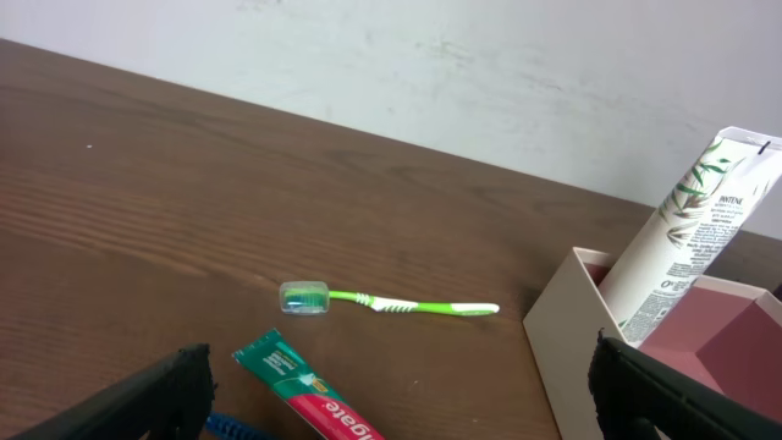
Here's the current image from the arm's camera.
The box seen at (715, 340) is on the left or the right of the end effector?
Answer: Hmm, right.
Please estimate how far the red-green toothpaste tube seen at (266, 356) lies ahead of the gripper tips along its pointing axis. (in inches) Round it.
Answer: Estimated 5 inches.
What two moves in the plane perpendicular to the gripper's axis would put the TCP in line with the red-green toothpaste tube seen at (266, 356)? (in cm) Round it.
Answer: It's 8 centimetres left and 12 centimetres down in the gripper's frame.
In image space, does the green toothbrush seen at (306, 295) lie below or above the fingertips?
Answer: The green toothbrush seen at (306, 295) appears above the fingertips in the 2D image.
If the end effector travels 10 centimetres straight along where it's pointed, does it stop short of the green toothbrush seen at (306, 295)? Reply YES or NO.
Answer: YES
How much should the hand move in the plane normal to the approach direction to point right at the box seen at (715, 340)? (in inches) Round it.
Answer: The sideways and vertical offset from the gripper's axis to the box seen at (715, 340) is 12 inches right and 7 inches down.
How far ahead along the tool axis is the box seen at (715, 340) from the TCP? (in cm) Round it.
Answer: The box seen at (715, 340) is 21 centimetres ahead.
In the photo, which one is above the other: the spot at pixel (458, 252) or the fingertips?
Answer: In the photo, the spot at pixel (458, 252) is above the fingertips.
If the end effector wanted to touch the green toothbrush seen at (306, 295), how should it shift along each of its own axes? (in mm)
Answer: Measured from the fingertips in the tool frame, the green toothbrush seen at (306, 295) lies 68 millimetres left, 114 millimetres down and 179 millimetres forward.
